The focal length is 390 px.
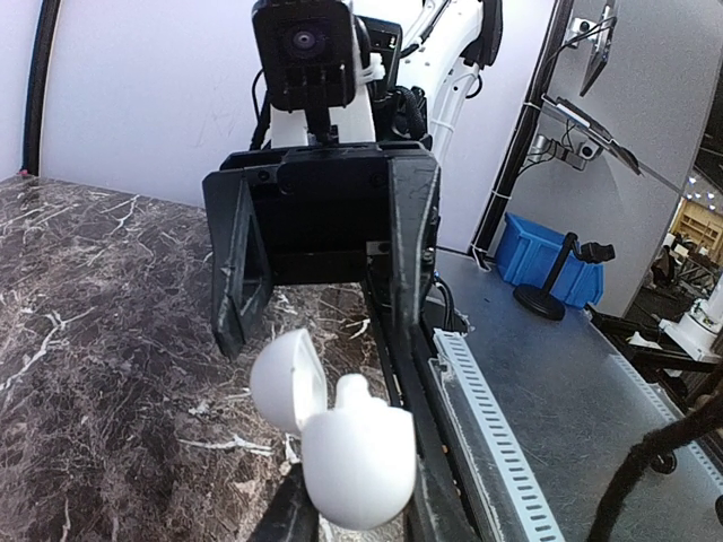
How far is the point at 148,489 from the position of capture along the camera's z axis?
0.203 m

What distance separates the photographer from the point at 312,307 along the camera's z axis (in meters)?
0.468

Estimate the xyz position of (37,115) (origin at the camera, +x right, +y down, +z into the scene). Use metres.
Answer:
(-0.664, -0.332, 0.584)

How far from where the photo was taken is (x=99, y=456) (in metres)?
0.208

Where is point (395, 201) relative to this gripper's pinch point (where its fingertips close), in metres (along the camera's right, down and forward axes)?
(0.014, -0.080, 0.049)

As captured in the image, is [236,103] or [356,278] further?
[236,103]

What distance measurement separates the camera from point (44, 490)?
165 millimetres

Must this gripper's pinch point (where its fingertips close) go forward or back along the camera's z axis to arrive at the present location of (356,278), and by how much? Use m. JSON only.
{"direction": "forward", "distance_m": 0.101}

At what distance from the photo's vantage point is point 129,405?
0.840 ft

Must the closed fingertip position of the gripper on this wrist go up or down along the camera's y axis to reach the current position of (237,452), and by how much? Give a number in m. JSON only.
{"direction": "down", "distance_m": 0.078}

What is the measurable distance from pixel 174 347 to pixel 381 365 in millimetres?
211

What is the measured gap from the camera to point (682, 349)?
2.159 feet

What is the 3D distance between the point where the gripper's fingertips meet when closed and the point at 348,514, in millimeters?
29

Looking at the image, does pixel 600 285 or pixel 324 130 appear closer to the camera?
pixel 324 130

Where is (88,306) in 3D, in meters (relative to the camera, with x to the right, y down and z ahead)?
(-0.272, 0.035, 0.336)

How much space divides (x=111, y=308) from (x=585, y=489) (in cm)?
51.0

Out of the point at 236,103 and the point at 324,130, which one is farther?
the point at 236,103

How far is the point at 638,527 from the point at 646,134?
1.106 m

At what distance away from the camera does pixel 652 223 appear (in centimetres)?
105.5

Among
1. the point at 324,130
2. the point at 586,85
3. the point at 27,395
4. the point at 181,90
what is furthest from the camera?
the point at 586,85

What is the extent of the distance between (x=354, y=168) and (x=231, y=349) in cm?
9.0

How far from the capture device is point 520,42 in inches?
24.84

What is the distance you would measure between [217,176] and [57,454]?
22.4cm

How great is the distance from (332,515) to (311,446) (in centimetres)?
1.5

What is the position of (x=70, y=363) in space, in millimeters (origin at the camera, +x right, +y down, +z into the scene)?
(-242, 78, 266)

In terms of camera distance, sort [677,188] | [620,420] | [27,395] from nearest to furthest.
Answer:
[27,395] < [620,420] < [677,188]

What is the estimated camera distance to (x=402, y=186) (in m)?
0.146
